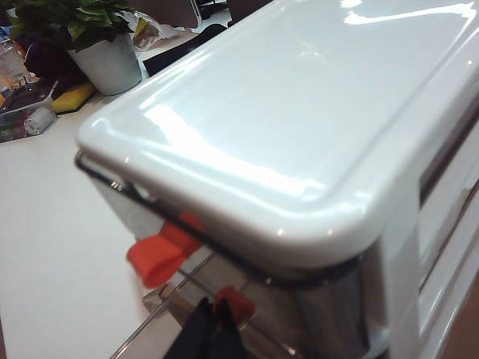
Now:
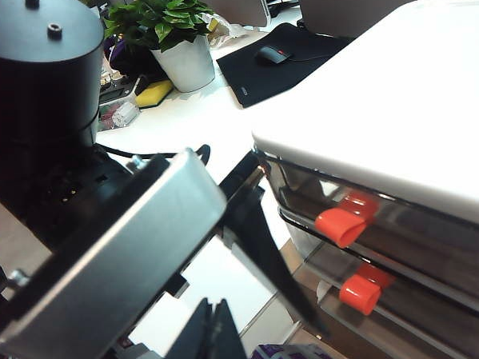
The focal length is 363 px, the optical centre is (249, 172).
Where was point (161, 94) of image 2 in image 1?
[82, 98]
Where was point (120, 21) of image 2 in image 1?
[28, 18]
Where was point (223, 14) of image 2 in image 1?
[152, 14]
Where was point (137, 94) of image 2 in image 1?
[54, 99]
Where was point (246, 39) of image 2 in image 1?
[177, 40]
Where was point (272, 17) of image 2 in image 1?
[204, 18]
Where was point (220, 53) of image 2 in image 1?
[148, 54]
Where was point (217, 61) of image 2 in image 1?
[144, 62]
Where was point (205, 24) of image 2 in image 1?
[126, 22]
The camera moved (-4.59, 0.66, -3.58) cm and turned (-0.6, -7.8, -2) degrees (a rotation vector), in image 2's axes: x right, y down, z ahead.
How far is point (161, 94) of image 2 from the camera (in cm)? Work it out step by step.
Match in image 1: (82, 98)
Lens distortion: small
Without the rotation = (82, 98) rotated by (0.6, 7.8, 2) degrees = (141, 93)
Parallax in x = 141 - 161 = -20 px
Pixels from centre = 141 - 249 = -108 px
Depth = (focal length * move right - pixels from centre * move ahead) / parallax = (363 * (-4.59) - (-108) * (-3.58)) / (-20) = (-1666.17 - 386.64) / (-20) = -2052.81 / (-20) = 102.6 cm
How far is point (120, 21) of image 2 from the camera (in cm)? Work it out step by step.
Match in image 1: (28, 18)
Lens distortion: small
Without the rotation = (28, 18) rotated by (0.6, 7.8, 2) degrees = (95, 18)
Parallax in x = 95 - 120 = -25 px
Pixels from centre = 95 - 249 = -154 px
Depth = (focal length * move right - pixels from centre * move ahead) / parallax = (363 * (-4.59) - (-154) * (-3.58)) / (-25) = (-1666.17 - 551.32) / (-25) = -2217.49 / (-25) = 88.7 cm
